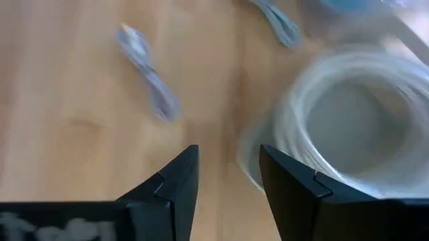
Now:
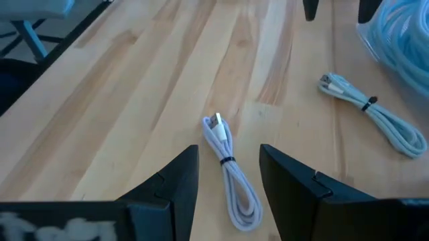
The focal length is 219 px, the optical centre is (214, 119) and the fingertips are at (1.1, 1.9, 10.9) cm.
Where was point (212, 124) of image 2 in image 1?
[129, 41]
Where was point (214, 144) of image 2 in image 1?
[133, 59]
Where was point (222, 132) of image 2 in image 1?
[140, 48]
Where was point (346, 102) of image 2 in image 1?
[248, 0]
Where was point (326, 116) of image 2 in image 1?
[229, 18]
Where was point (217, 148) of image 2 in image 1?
[137, 63]
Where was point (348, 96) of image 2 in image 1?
out of view
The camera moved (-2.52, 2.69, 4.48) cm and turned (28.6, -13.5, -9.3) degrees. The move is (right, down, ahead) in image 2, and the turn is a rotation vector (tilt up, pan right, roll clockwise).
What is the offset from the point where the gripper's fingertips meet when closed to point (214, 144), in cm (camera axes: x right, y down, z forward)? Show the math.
Same point in image 1: (133, 59)
Lens distortion: small
Corrected for the turn = (133, 59) rotated by (-28.6, 13.5, 9.3) degrees = (191, 163)
Disparity in x = 191 - 214 = -23 px
Pixels from centre = 191 - 214 = -23 px
Depth = (focal length · move right - pixels from centre · move ahead) / disparity = (219 · (-2.52) - (-23) · 4.48) / (-23) = (-551.88 - (-103.04)) / (-23) = -448.84 / (-23) = 19.5 cm
Right of the camera = (x - centre x) · depth / focal length = (214 - 214) · 19.5 / 219 = 0.0 cm
Down from the camera = (y - centre y) · depth / focal length = (144 - 119) · 19.5 / 219 = 2.2 cm
Offset = (right, down, depth) - fingertips = (0.0, 2.2, 19.5) - (1.1, 1.9, 10.9) = (-1.1, 0.3, 8.6) cm
Is that point where the fingertips would close? no
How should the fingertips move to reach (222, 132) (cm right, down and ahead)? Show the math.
Same point in image 1: (140, 48)
Lens distortion: small
Corrected for the turn = (140, 48) rotated by (-28.6, 13.5, 9.3) degrees = (199, 155)
Disparity in x = 199 - 222 = -23 px
Pixels from centre = 199 - 214 = -15 px
Depth = (focal length · move right - pixels from centre · move ahead) / disparity = (219 · (-2.52) - (-15) · 4.48) / (-23) = (-551.88 - (-67.2)) / (-23) = -484.68 / (-23) = 21.1 cm
Right of the camera = (x - centre x) · depth / focal length = (222 - 214) · 21.1 / 219 = 0.8 cm
Down from the camera = (y - centre y) · depth / focal length = (132 - 119) · 21.1 / 219 = 1.3 cm
Offset = (right, down, depth) - fingertips = (0.8, 1.3, 21.1) - (1.1, 1.9, 10.9) = (-0.3, -0.6, 10.2) cm
Is that point where the fingertips would close? no
